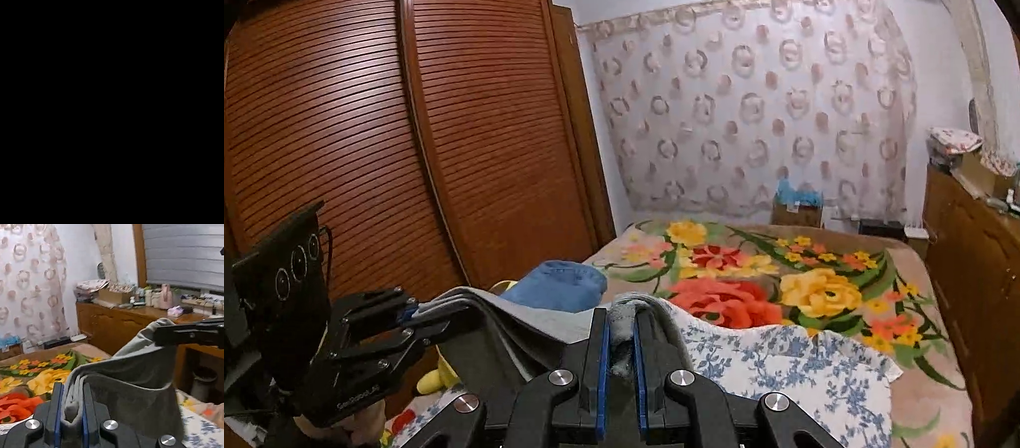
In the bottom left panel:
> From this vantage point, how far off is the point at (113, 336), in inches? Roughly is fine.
Looks like 80 in.
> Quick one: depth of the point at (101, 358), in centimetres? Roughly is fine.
Its depth is about 140 cm.
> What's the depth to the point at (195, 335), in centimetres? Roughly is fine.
15 cm or so.
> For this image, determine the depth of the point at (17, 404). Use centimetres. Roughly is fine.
That's 83 cm.
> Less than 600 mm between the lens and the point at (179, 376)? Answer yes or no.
no
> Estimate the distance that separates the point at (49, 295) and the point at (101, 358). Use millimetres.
They're about 1157 mm apart.
